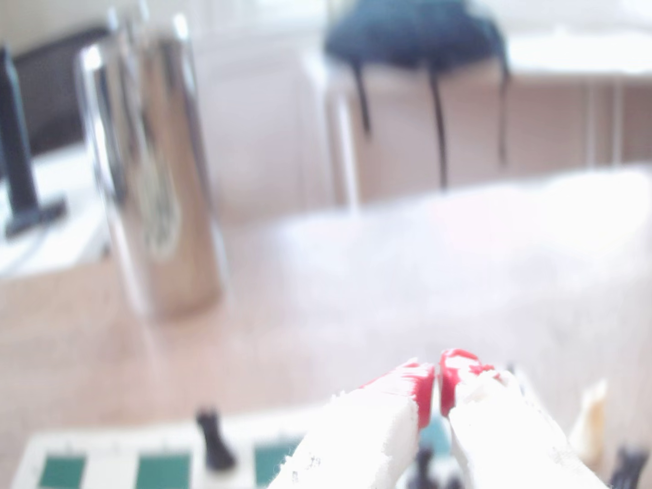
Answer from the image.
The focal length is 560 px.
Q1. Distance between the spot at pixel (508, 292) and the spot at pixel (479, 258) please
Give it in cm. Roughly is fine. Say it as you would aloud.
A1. six centimetres

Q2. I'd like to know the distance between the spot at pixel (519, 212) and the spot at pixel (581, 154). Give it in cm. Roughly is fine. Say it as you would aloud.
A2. one hundred forty centimetres

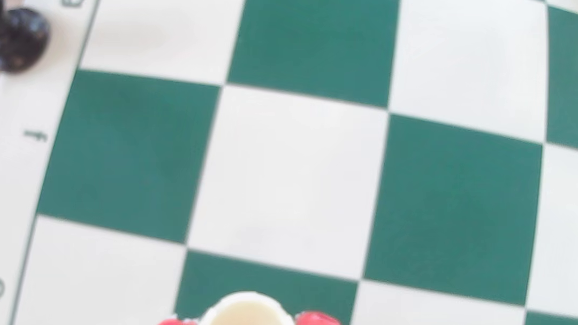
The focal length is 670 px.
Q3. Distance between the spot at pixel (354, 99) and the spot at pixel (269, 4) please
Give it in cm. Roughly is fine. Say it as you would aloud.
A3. three centimetres

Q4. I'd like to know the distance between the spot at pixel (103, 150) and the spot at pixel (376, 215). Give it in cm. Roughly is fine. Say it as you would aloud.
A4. six centimetres

